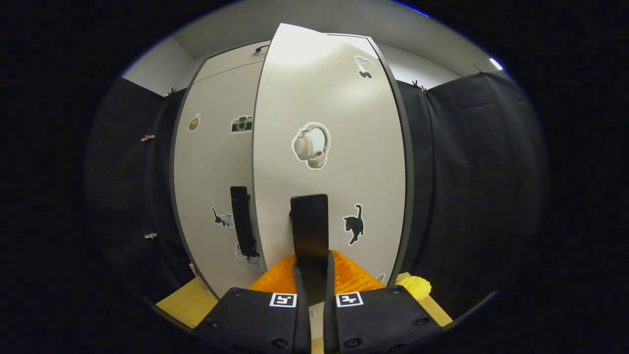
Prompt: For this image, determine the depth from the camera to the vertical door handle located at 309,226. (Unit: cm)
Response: 11.1 cm from the camera.

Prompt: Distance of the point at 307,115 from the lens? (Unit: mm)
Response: Around 132 mm.

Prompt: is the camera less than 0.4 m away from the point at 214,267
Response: yes

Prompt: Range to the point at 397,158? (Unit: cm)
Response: The depth is 18.9 cm.

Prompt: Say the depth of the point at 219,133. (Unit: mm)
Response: The depth is 221 mm.

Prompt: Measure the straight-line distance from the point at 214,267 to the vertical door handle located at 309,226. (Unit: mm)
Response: Roughly 305 mm.

